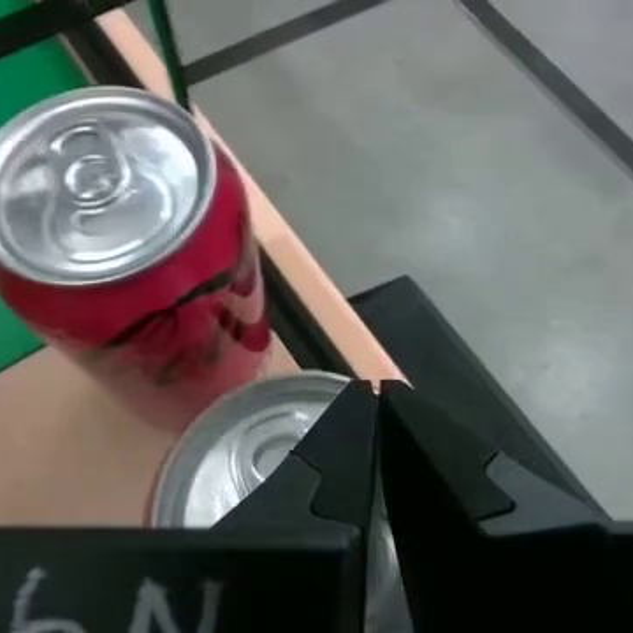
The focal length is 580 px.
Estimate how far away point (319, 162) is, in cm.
136.5
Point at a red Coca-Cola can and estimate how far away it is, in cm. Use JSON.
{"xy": [111, 213], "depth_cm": 12.5}
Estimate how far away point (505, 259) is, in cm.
127.2
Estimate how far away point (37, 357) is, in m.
0.24
